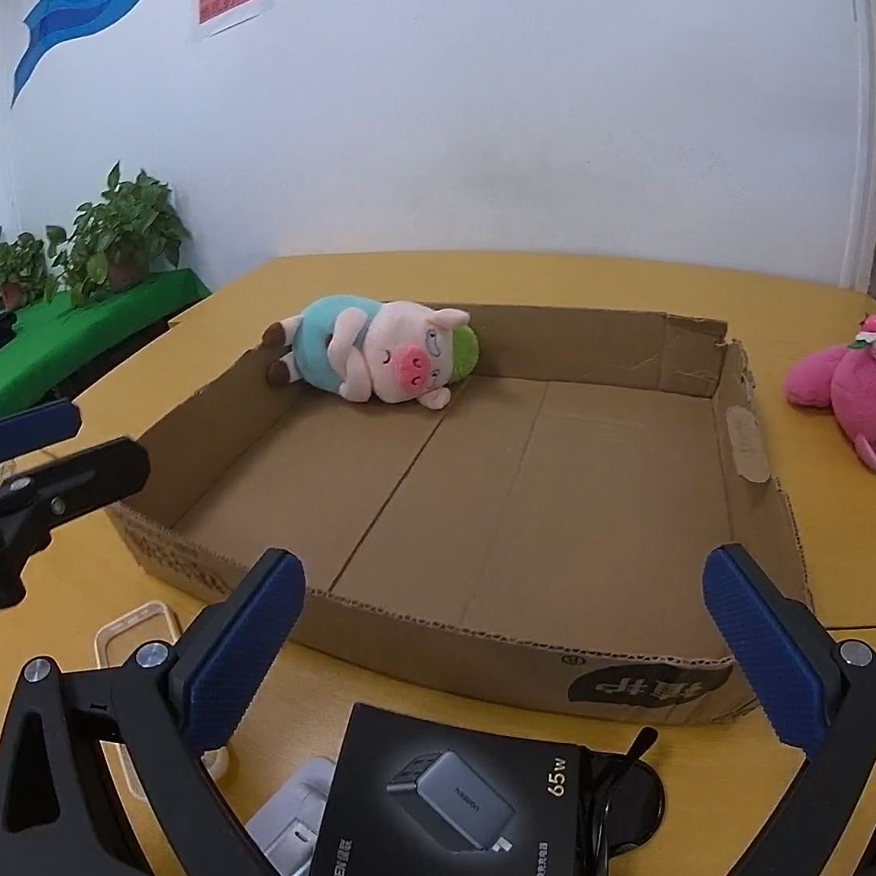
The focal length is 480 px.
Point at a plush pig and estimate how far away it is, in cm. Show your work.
Pixel: (353, 346)
Edges: (365, 400), (375, 300)
Span in the image = sqrt((375 - 365)**2 + (400 - 300)**2) = 100 px
Real span ~ 9.6 cm
Depth = focal length * real span / span in the image = 480 * 9.6 / 100 = 46.1 cm
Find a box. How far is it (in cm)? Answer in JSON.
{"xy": [511, 545], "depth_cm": 31.4}
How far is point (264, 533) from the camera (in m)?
0.322
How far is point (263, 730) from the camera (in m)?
0.202
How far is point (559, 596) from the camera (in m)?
0.277
